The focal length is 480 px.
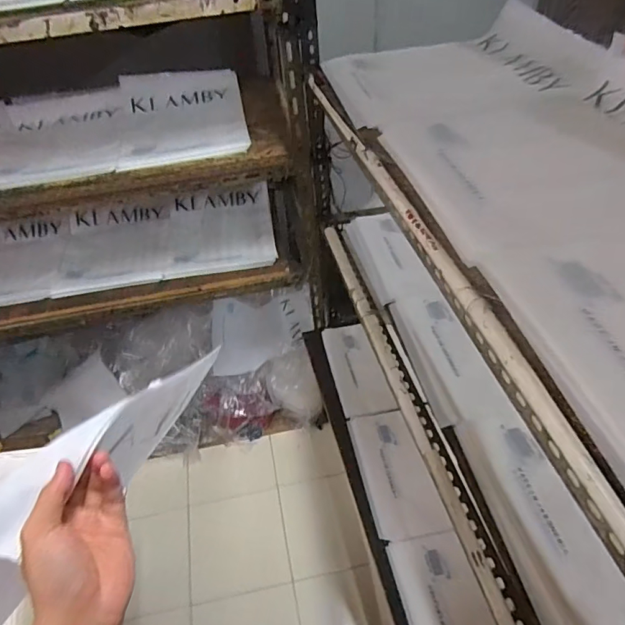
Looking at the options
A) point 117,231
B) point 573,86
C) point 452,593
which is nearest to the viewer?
point 573,86

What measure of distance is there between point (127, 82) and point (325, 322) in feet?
2.67

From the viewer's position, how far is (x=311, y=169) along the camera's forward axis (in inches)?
43.24

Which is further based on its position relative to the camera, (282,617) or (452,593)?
(282,617)

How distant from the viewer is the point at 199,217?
1440 mm

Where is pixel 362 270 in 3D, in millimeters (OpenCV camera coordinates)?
(106, -87, 1025)

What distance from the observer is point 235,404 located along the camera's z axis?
163.4 centimetres

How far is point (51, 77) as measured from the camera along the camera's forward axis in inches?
46.84

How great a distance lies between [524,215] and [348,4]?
1.14 m

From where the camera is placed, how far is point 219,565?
136.4 cm

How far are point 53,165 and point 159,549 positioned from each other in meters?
1.09

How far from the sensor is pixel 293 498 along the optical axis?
58.71 inches

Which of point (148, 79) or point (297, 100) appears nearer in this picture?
point (297, 100)

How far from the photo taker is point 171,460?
1.55m

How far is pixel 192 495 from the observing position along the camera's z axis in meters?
1.51

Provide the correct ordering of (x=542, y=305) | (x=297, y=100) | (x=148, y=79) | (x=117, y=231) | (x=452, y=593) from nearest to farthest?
(x=542, y=305) → (x=452, y=593) → (x=297, y=100) → (x=148, y=79) → (x=117, y=231)

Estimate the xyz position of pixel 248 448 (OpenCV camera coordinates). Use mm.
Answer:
(-220, 470, 1621)

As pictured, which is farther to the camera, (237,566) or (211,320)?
(211,320)

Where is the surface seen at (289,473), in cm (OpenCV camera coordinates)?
(-7.6, 53.4, 154.9)

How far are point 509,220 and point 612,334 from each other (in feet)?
0.56

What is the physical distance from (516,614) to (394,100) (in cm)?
72.7

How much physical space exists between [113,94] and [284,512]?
127.6 centimetres

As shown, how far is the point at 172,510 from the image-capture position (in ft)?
4.80
